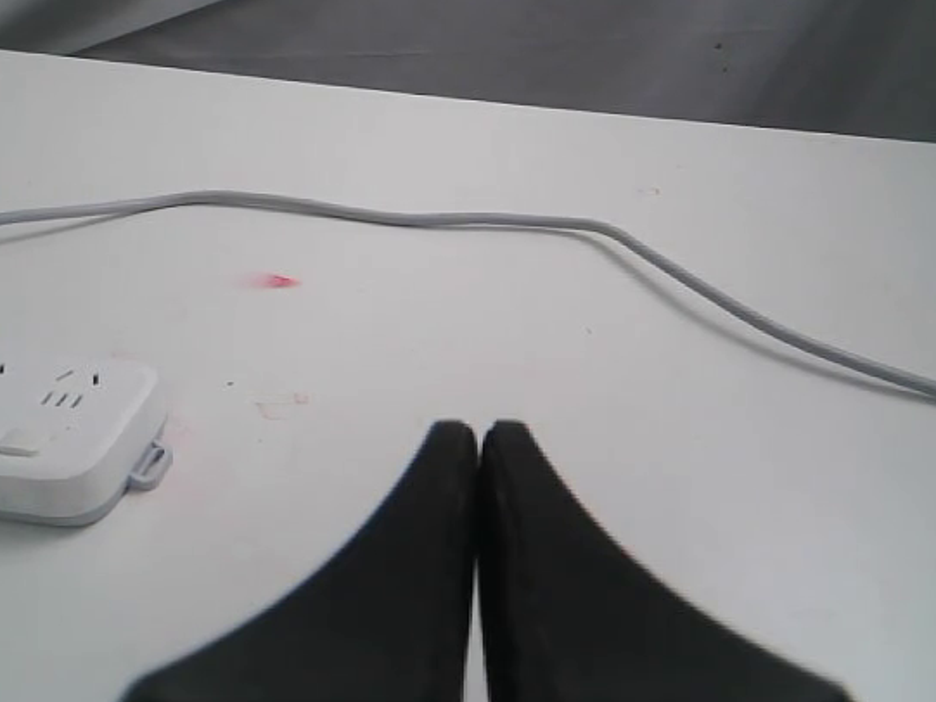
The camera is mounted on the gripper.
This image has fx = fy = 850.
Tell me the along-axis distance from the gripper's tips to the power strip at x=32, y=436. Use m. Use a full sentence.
The gripper's remaining advance to be level with the power strip at x=32, y=436 is 0.192 m.
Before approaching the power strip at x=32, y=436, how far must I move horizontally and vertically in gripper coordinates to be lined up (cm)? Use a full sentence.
The in-plane displacement from the gripper axis to the power strip at x=32, y=436 amounts to 16.7 cm left and 9.5 cm down.
